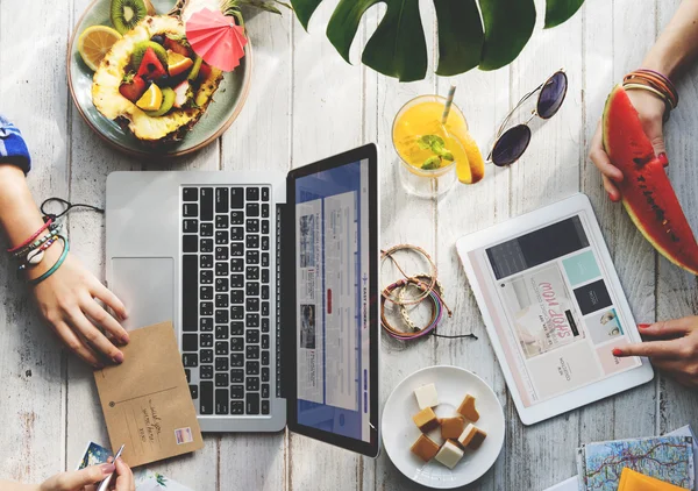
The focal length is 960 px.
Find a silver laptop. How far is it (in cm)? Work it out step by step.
Pixel: (260, 291)
Endpoints: (159, 172), (378, 440)
Apparent span = sqrt((378 - 159)^2 + (440 - 172)^2) = 346 px
True span: about 39.8 cm
Distance from the camera = focal length * true span / apparent span = 960 * 39.8 / 346 = 110.4 cm
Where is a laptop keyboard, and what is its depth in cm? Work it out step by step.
Pixel: (226, 298)
Endpoints: (223, 189), (228, 414)
Apparent span = sqrt((228 - 223)^2 + (414 - 189)^2) = 225 px
True span: about 26.1 cm
Distance from the camera = focal length * true span / apparent span = 960 * 26.1 / 225 = 111.4 cm
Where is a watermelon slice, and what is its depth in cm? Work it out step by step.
Pixel: (646, 183)
Endpoints: (609, 97), (695, 274)
Apparent span = sqrt((695 - 609)^2 + (274 - 97)^2) = 197 px
True span: about 22.8 cm
Distance from the camera = focal length * true span / apparent span = 960 * 22.8 / 197 = 111.1 cm
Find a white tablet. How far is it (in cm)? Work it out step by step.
Pixel: (554, 308)
Endpoints: (521, 215), (584, 404)
Apparent span = sqrt((584 - 521)^2 + (404 - 215)^2) = 199 px
True span: about 23.6 cm
Distance from the camera = focal length * true span / apparent span = 960 * 23.6 / 199 = 113.8 cm
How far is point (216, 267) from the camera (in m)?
1.113
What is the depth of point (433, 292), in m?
1.142
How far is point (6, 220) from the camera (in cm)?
111.0
